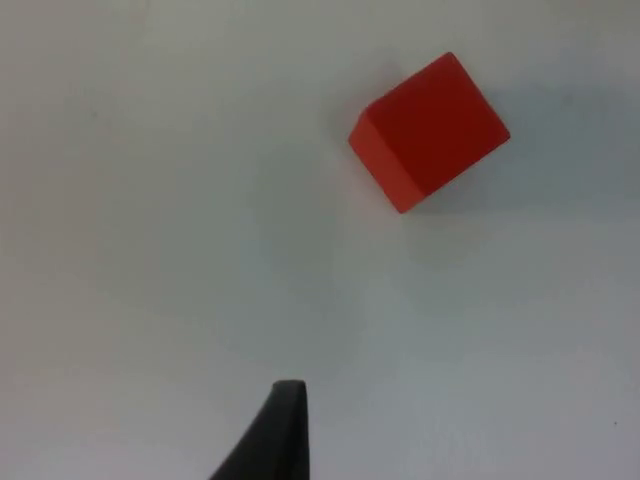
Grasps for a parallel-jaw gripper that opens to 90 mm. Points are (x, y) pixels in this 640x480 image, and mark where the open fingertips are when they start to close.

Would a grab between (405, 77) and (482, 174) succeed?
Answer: Yes

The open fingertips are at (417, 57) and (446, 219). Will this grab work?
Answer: Yes

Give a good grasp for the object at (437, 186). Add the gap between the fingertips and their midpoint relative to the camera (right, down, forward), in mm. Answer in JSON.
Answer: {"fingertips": [[386, 76], [444, 216]], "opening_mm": 75, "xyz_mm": [45, -52, 304]}

